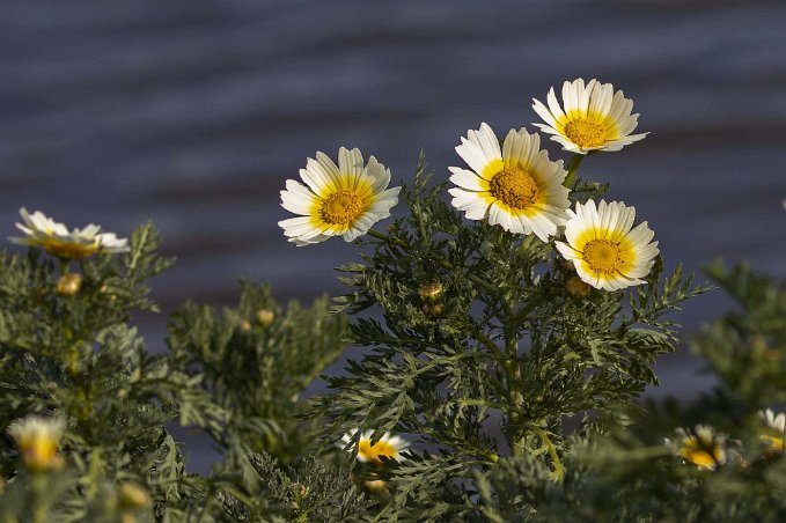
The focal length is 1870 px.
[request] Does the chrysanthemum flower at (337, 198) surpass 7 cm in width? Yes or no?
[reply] No.
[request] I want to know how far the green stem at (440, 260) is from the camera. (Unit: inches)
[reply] About 30.4 in.
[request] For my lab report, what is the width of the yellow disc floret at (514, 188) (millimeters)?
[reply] About 19 mm.
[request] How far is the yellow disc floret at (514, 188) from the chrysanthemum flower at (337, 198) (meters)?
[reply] About 0.076 m.
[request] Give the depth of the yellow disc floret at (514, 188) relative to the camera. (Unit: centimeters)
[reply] About 75.0 cm.
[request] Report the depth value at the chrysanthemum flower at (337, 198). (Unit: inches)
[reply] About 30.5 in.
